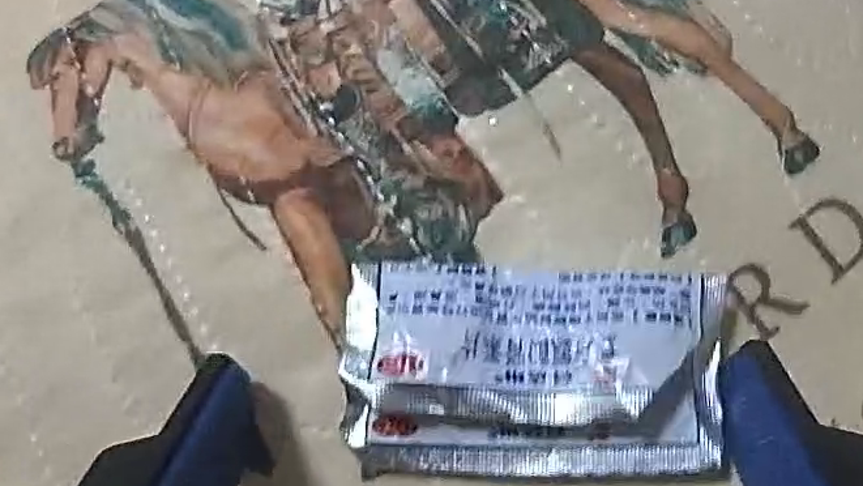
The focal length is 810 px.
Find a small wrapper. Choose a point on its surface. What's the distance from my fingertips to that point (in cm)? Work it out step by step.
Where the fingertips would meet: at (489, 368), depth ≈ 13.1 cm
Small wrapper: at (470, 371), depth ≈ 11.1 cm
Forward = object depth - fingertip depth = 11.1 - 13.1 = -2.0 cm
Right of the fingertips ≈ -0.3 cm
Down from the fingertips ≈ -0.5 cm
Distance = √(forward² + right² + down²) = √((-2.0)² + (-0.3)² + (-0.5)²) = 2.1 cm
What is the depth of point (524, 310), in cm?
11.4
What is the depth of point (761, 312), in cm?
12.3
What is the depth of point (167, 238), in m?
0.130
